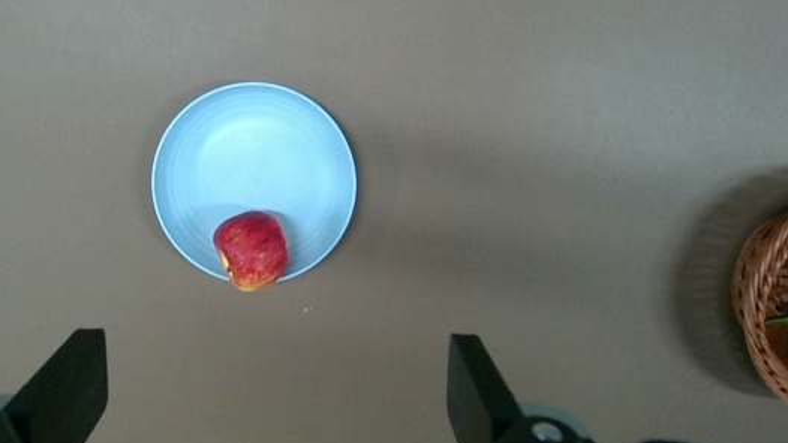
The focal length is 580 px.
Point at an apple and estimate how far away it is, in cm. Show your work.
Pixel: (247, 240)
Endpoints: (239, 214), (267, 285)
Size in the image = sqrt((267 - 239)**2 + (285 - 214)**2) = 76 px
Actual size ~ 7.1 cm
Distance = focal length * actual size / size in the image = 580 * 7.1 / 76 = 54.2 cm
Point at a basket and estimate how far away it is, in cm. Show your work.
Pixel: (761, 277)
Endpoints: (760, 226), (760, 376)
Size in the image = 376 - 226 = 150 px
Actual size ~ 14.4 cm
Distance = focal length * actual size / size in the image = 580 * 14.4 / 150 = 55.7 cm
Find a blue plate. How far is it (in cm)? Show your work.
Pixel: (252, 145)
Endpoints: (152, 181), (355, 181)
Size in the image = 355 - 152 = 203 px
Actual size ~ 20.0 cm
Distance = focal length * actual size / size in the image = 580 * 20.0 / 203 = 57.1 cm
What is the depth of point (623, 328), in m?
0.612
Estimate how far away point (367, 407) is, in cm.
62.2
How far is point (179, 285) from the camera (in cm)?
60.7
